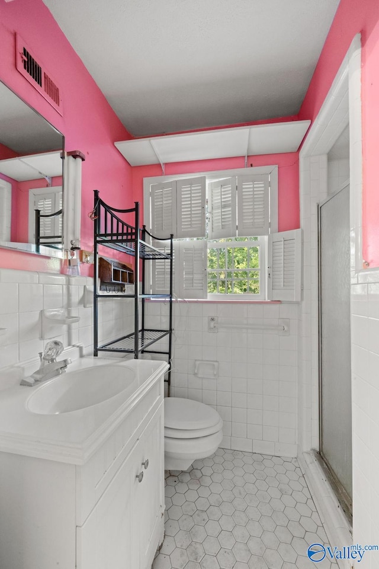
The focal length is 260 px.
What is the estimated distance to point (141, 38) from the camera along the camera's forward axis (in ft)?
4.62

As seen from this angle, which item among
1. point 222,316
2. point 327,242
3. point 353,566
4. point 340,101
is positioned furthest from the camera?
point 222,316

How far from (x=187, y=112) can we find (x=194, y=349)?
1.86 metres

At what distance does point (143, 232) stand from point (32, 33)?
1234mm

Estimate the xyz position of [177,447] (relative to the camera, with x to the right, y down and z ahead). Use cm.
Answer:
(-7, 95, 150)

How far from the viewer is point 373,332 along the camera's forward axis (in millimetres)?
865

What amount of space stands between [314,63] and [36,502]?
2352mm

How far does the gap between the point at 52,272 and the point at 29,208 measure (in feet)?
1.03

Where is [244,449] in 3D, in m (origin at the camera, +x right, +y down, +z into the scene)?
(0.44, 1.30, 2.03)

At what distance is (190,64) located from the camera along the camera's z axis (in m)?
1.55

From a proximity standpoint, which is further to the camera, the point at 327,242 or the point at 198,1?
the point at 327,242

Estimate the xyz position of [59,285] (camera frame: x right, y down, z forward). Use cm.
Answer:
(-65, 0, 130)

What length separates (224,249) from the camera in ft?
7.55

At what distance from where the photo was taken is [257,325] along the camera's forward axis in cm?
204

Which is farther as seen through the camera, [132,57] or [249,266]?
[249,266]

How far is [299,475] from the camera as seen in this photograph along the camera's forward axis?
1.76 meters

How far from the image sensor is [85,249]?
1.57 metres

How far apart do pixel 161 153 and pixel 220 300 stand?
1.29 metres

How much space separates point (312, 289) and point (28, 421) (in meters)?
1.78

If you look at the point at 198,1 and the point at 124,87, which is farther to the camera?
the point at 124,87

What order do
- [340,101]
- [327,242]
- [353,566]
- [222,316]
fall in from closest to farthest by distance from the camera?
[353,566] → [340,101] → [327,242] → [222,316]

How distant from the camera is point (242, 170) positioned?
2.11m

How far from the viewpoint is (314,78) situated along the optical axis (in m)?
1.59
